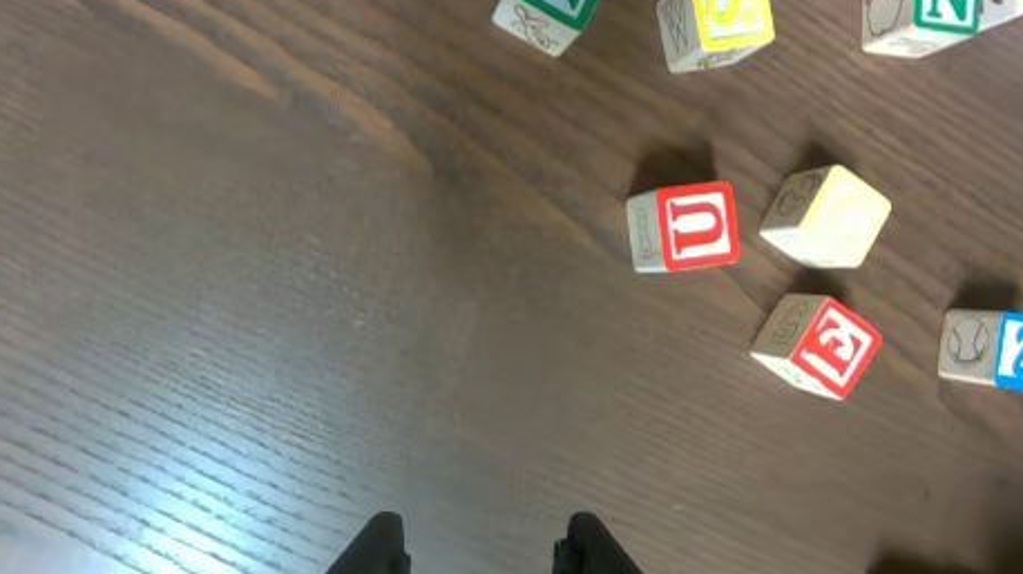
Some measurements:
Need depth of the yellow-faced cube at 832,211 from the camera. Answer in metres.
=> ~0.272m
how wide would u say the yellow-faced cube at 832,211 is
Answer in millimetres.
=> ~39mm
